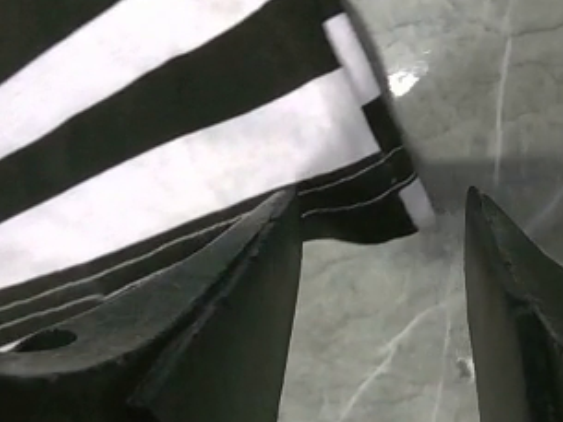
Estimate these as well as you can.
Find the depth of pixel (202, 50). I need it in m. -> Depth: 0.168 meters.
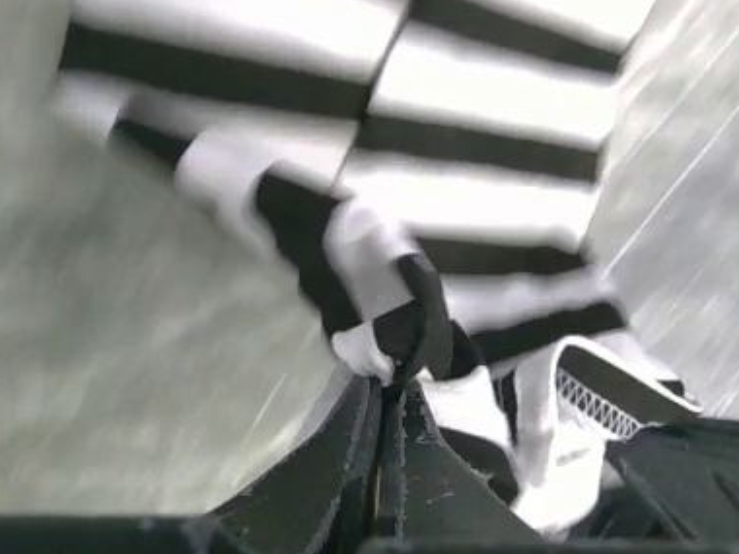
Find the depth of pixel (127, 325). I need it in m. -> Depth: 0.222 meters.
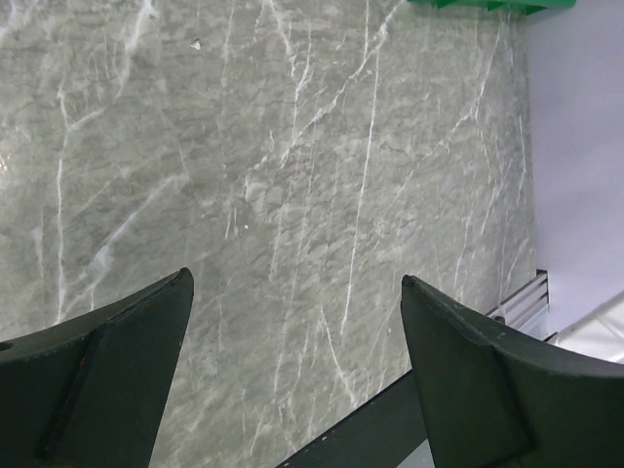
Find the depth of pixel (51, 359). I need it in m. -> Depth: 0.069 meters.
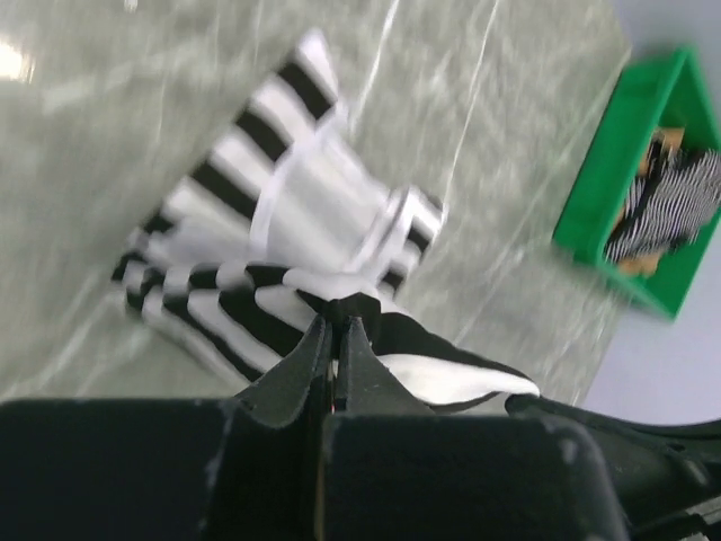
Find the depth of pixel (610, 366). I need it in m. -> Depth: 0.743 meters.
